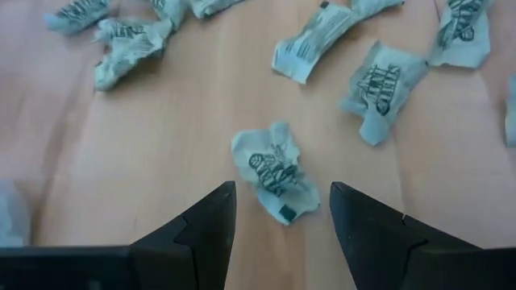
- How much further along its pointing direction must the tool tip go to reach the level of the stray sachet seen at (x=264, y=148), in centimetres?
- 2.6cm along the approach axis.
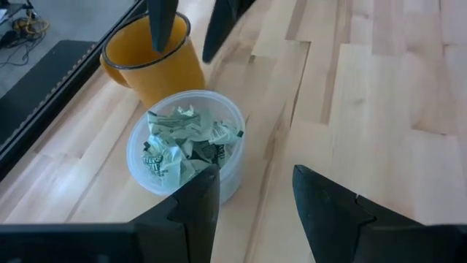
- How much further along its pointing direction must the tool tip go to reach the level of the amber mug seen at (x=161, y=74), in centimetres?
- 18.2cm along the approach axis.
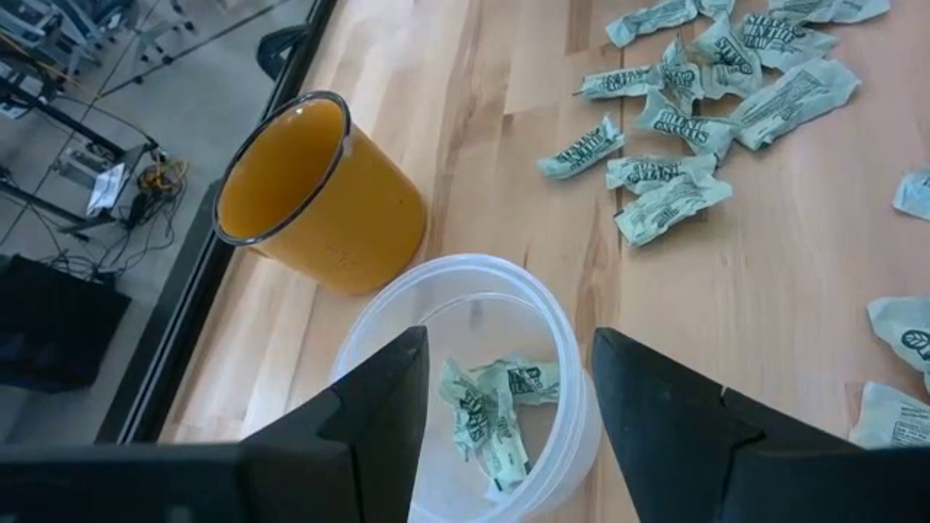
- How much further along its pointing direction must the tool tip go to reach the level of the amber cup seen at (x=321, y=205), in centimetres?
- 15.6cm along the approach axis.
